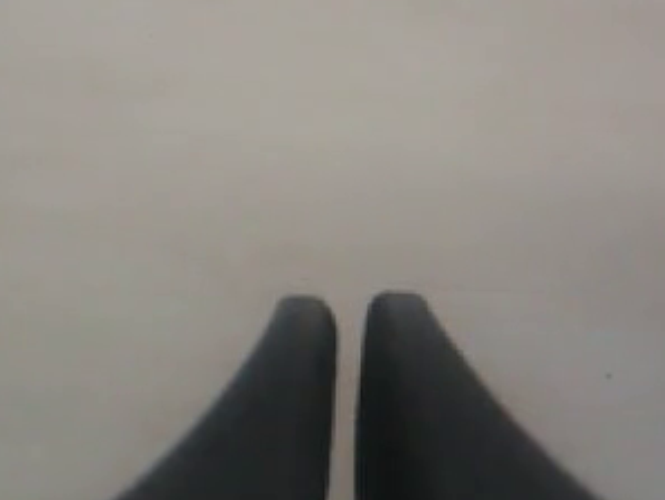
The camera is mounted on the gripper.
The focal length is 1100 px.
real distance point (88, 119) to point (361, 328): 40 centimetres
distance camera to point (249, 216): 44 centimetres
more distant: point (661, 25) or point (361, 328): point (661, 25)
